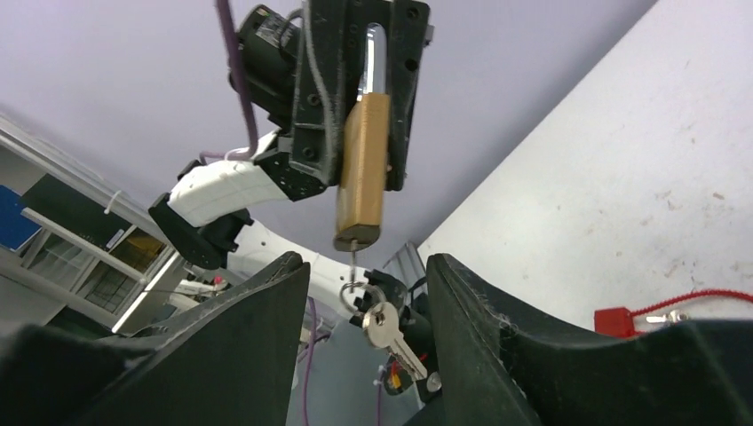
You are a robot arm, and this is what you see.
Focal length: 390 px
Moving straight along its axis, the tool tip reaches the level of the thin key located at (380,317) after 14.7 centimeters.
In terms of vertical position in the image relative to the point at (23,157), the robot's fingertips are further down.
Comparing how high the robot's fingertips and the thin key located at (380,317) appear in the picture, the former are higher.
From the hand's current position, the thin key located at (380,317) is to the right.
